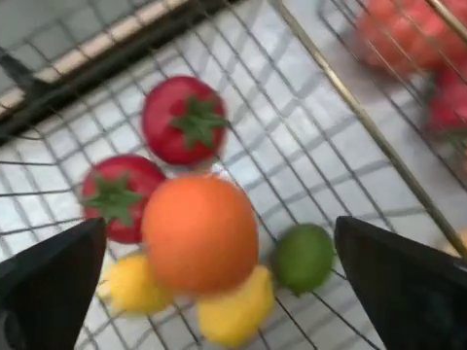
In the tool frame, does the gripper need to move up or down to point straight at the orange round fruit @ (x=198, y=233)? Down.
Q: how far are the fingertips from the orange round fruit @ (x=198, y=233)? Approx. 6.7 cm.
